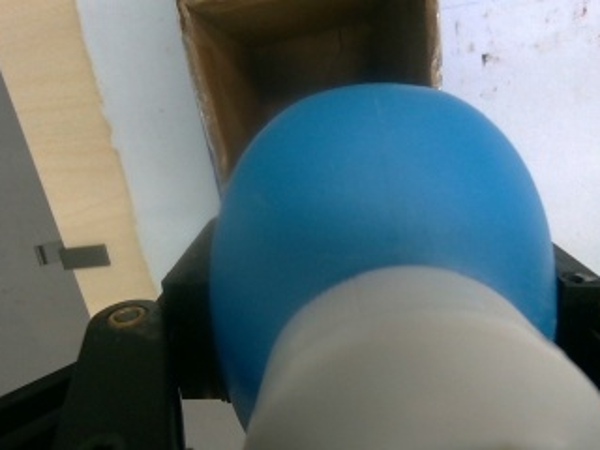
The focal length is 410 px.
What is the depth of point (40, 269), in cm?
107.9
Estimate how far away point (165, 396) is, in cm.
6.5
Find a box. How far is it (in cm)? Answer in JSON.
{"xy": [276, 51], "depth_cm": 31.0}
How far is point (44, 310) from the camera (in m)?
1.115
